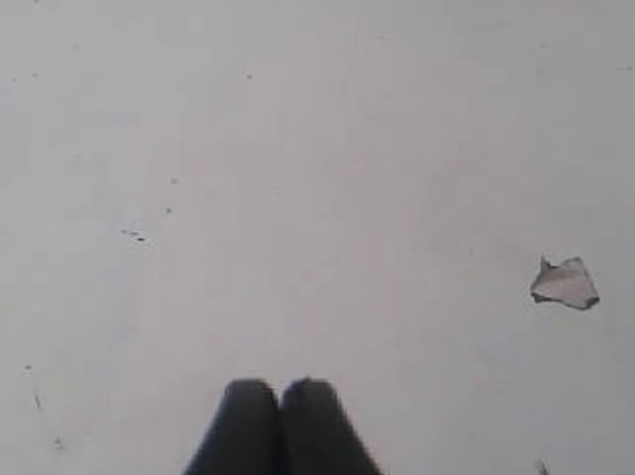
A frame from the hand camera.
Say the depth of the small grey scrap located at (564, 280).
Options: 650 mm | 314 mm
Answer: 314 mm
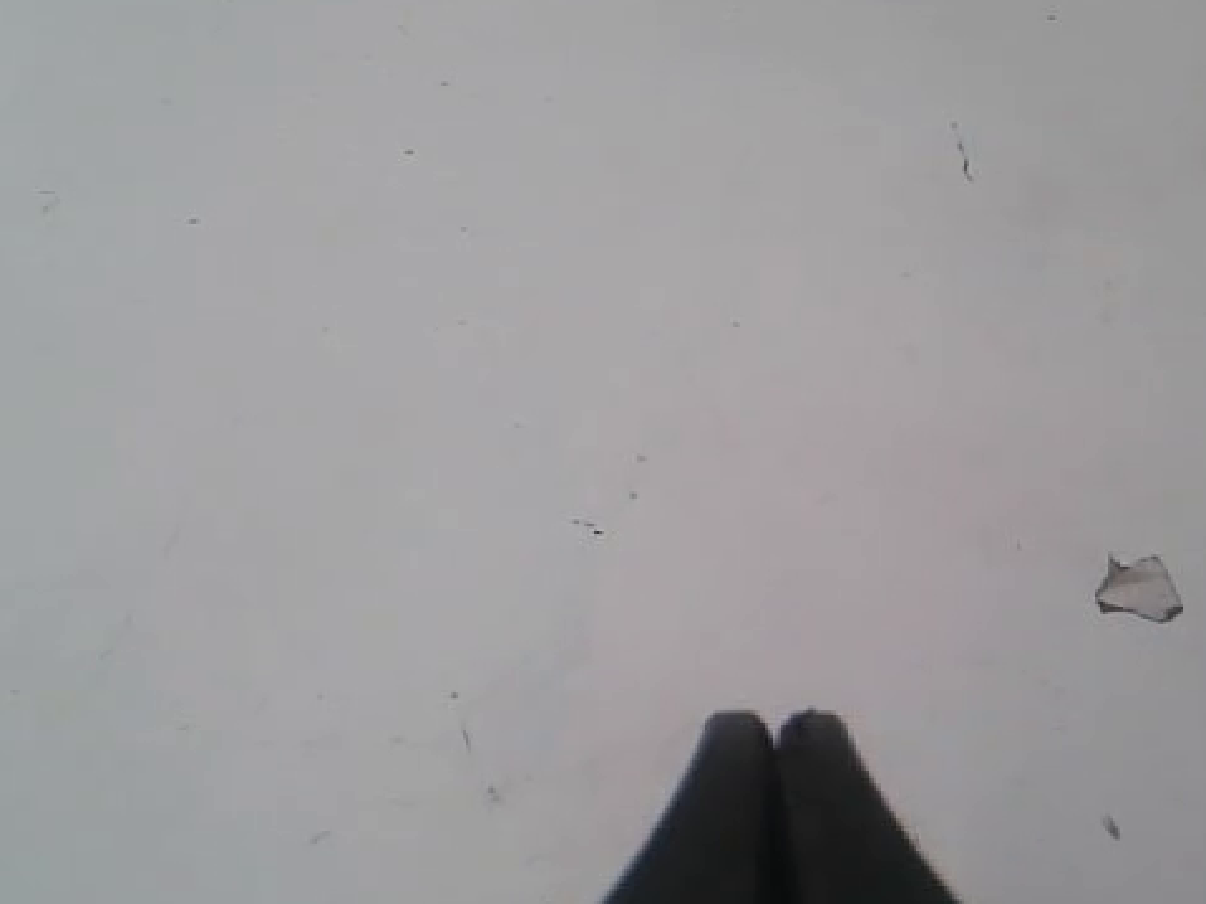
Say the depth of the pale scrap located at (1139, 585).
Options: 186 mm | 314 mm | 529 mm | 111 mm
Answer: 314 mm
